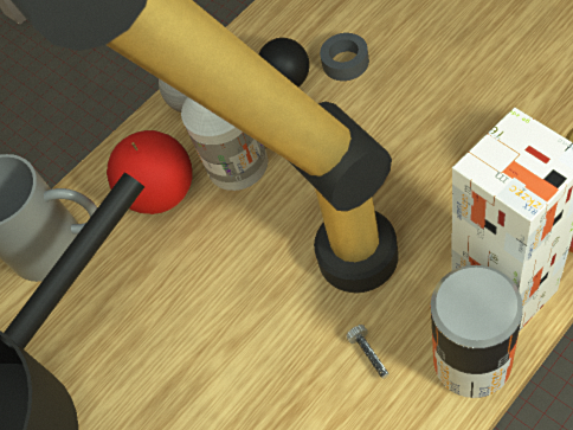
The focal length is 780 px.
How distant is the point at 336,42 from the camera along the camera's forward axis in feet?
2.810

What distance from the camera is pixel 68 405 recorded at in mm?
690

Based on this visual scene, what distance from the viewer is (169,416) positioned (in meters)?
0.689

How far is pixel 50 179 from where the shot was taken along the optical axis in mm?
2051

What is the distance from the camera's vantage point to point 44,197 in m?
0.726

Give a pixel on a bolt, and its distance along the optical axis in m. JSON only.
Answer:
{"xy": [366, 347], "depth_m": 0.675}

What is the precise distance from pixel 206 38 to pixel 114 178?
0.370m

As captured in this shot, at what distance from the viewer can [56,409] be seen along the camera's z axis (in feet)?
2.161

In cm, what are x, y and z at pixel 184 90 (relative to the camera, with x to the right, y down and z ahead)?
(-5.6, -6.8, 43.6)

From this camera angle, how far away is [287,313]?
720mm

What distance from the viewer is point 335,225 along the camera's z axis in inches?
25.39

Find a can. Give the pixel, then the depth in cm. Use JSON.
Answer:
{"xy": [475, 329], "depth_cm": 55.1}

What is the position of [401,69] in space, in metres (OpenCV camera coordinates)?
(0.124, -0.156, 0.844)
